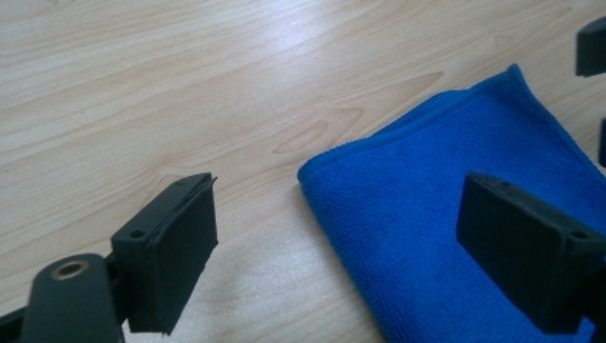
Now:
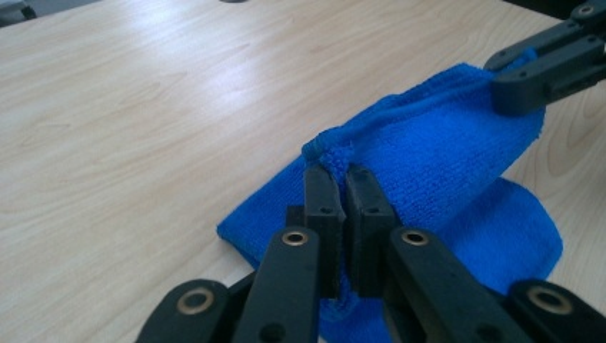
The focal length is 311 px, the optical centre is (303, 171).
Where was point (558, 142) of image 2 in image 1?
out of view
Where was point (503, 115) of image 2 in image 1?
moved
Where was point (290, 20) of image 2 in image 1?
[492, 39]
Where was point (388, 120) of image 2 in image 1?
moved
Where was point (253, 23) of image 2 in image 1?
[442, 35]
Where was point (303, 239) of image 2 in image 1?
on the gripper
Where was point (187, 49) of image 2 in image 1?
[358, 64]
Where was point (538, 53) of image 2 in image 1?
moved
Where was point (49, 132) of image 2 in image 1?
hidden
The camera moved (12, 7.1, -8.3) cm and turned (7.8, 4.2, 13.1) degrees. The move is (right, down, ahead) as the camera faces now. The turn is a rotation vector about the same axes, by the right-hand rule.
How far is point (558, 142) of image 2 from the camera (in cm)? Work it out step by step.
In image 1: out of view, so can't triangulate
Depth by eye ~ 23.8 cm
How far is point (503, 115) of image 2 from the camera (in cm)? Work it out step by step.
In image 1: it moved, so can't triangulate
Depth by eye ~ 13.8 cm
